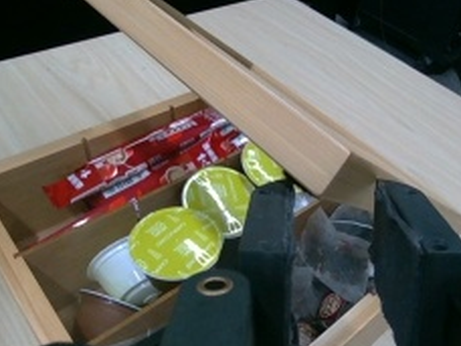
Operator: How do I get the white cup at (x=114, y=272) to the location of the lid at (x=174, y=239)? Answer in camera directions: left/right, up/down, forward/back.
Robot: 4.1 centimetres right; 2.1 centimetres up; 1.5 centimetres back
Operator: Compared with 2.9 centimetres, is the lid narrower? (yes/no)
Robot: no
